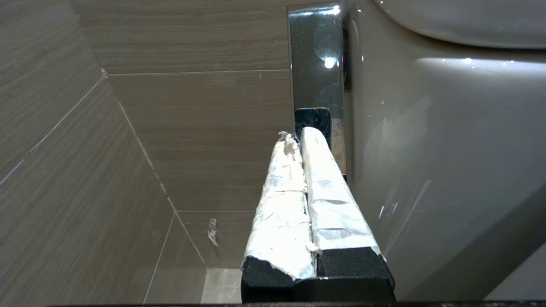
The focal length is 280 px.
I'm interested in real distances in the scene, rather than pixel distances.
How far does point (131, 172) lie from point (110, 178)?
5.7 centimetres

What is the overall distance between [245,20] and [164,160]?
0.297 metres

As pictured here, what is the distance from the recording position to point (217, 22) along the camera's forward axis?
0.313m

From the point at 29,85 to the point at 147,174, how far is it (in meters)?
0.257

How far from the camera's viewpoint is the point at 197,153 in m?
0.490

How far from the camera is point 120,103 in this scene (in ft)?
1.297

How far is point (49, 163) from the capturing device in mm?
302

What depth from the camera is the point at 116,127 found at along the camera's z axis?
0.424m

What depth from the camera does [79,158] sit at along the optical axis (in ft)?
1.145

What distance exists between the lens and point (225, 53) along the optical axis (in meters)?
0.345

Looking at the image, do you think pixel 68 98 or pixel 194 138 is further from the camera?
pixel 194 138

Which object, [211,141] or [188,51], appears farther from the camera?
[211,141]

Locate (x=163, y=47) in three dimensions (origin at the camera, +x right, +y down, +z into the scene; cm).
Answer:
(-13.3, -13.2, 33.3)

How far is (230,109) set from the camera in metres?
0.415

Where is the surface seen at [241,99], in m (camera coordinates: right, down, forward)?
(-0.046, -0.083, 0.399)

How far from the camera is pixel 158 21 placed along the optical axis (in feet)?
1.014

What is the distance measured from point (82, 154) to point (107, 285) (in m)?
0.192

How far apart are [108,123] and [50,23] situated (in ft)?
0.469

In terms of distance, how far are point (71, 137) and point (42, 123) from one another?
1.68 inches

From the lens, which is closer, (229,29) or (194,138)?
(229,29)

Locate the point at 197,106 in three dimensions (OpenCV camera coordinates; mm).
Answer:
(-111, -74, 408)
